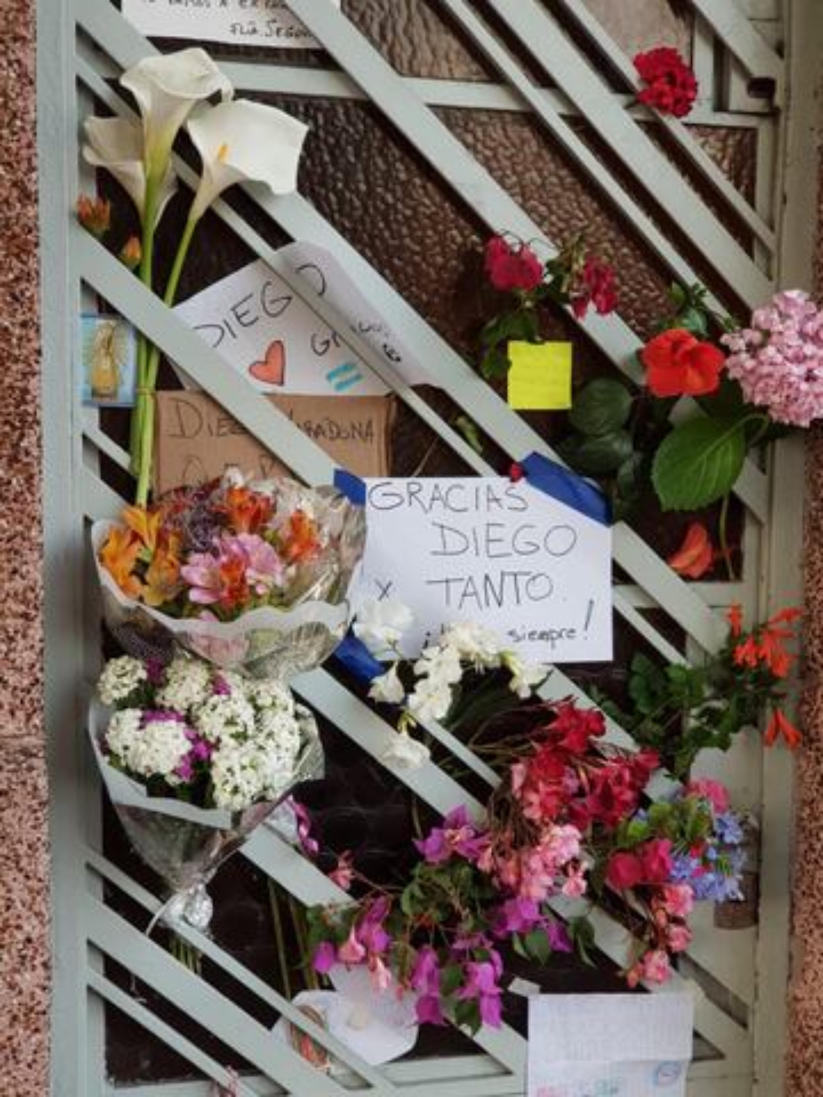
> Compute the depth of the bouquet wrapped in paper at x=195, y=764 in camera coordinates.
1.80 m
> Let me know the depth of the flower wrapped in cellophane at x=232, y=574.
1.74 m
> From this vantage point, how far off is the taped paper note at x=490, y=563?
2.01 m
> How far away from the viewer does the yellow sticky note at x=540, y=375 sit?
2.00 m
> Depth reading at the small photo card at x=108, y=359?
1.90 m
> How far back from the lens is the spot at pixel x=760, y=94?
2.03 m
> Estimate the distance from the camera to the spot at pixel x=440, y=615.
2.00 m
